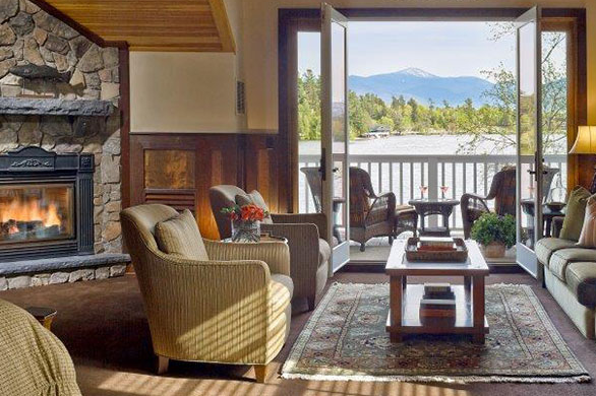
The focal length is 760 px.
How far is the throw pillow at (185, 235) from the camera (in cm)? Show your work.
Endpoints: (185, 209), (205, 260)
Actual size ~ 30.0 cm
Apparent size = sqrt((205 - 185)**2 + (260 - 209)**2) = 55 px
Depth = focal length * actual size / apparent size = 760 * 30.0 / 55 = 414.5 cm
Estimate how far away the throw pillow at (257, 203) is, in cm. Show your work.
Endpoints: (233, 200), (271, 219)
Actual size ~ 33.3 cm
Apparent size = sqrt((271 - 233)**2 + (219 - 200)**2) = 42 px
Depth = focal length * actual size / apparent size = 760 * 33.3 / 42 = 602.6 cm
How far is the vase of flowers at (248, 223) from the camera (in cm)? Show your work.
Endpoints: (225, 212), (266, 212)
Actual size ~ 27.1 cm
Apparent size = 266 - 225 = 41 px
Depth = focal length * actual size / apparent size = 760 * 27.1 / 41 = 502.3 cm
